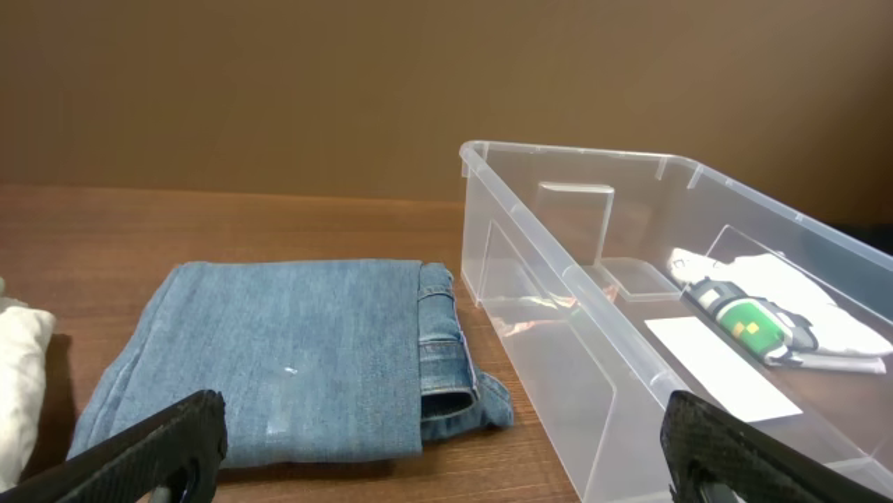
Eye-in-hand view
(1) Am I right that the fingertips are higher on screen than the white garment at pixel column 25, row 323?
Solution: No.
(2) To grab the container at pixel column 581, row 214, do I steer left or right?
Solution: Going by the photo, right.
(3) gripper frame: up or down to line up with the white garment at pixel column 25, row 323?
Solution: Shift down.
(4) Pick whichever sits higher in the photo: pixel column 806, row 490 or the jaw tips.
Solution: In the photo, the jaw tips appear higher than pixel column 806, row 490.
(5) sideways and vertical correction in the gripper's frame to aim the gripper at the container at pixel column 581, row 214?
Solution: Move the gripper 144 mm right and 107 mm down.
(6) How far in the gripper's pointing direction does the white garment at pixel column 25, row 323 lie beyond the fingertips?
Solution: 174 mm forward.
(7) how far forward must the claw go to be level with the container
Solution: About 390 mm, forward only.
